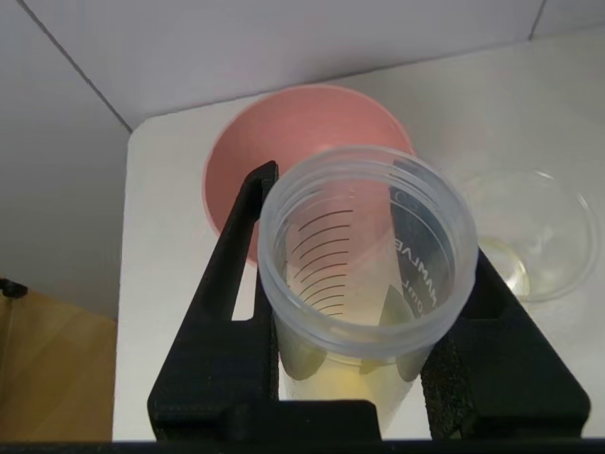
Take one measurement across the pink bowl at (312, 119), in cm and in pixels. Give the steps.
Real size ≈ 14.0 cm
Edges: (204, 180), (383, 107)
Apparent size = √((383 − 204)² + (180 − 107)²) = 193 px
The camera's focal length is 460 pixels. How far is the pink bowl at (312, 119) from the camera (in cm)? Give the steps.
Depth = focal length × real size ÷ apparent size = 460 × 14.0 ÷ 193 = 33.4 cm
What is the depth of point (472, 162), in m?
0.384
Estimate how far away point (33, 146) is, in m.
0.470
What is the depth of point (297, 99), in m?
0.356
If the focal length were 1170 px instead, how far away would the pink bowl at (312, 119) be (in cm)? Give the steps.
Depth = focal length × real size ÷ apparent size = 1170 × 14.0 ÷ 193 = 84.9 cm
